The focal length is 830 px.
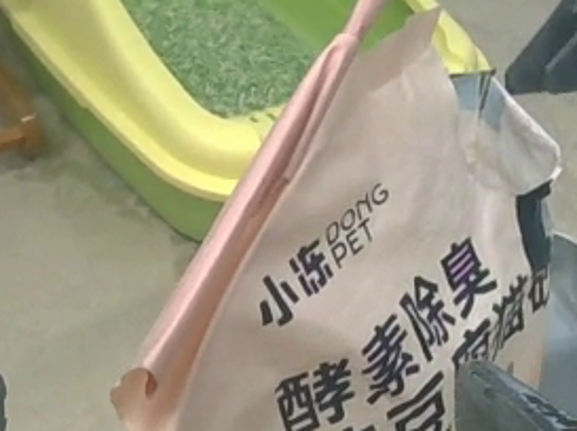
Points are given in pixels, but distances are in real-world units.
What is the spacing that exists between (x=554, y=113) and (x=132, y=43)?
391mm

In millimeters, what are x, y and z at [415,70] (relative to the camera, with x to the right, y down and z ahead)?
(41, -47, 269)

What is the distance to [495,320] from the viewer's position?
0.934ft

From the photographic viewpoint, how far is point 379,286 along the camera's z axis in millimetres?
247

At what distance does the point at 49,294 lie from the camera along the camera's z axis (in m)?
0.50

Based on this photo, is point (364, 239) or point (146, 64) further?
point (146, 64)

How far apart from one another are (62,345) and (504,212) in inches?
11.45

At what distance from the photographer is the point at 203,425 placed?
205 millimetres

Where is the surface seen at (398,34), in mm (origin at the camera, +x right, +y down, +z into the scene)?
(34, -56, 261)

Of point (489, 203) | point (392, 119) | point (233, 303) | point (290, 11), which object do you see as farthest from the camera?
point (290, 11)

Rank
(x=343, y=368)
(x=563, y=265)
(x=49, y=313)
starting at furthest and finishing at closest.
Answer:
(x=563, y=265)
(x=49, y=313)
(x=343, y=368)

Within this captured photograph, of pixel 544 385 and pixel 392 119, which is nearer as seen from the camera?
pixel 392 119

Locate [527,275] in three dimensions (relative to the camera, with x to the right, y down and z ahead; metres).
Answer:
(0.087, 0.022, 0.301)

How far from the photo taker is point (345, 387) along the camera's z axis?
0.776ft

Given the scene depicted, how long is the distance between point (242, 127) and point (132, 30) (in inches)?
3.69

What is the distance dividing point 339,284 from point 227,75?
0.46 m

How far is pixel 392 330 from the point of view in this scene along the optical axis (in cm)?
24.5

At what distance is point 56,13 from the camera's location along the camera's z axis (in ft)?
1.75

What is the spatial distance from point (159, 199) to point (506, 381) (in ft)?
1.40

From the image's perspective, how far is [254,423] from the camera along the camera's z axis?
0.22 m

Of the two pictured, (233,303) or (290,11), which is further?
(290,11)

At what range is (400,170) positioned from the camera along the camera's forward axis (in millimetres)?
258

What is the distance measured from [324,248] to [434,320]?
0.05m
